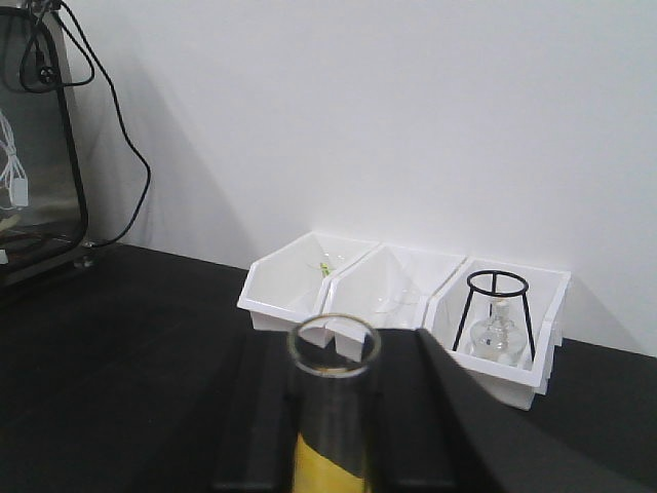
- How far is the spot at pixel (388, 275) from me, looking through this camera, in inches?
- approx. 35.0 in
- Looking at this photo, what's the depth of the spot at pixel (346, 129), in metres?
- approx. 0.883 m
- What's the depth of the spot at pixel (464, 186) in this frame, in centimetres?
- approx. 80.5 cm
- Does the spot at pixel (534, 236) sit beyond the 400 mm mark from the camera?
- yes
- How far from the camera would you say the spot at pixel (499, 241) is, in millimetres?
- approx. 803 mm
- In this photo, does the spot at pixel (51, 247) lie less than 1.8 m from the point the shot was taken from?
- yes
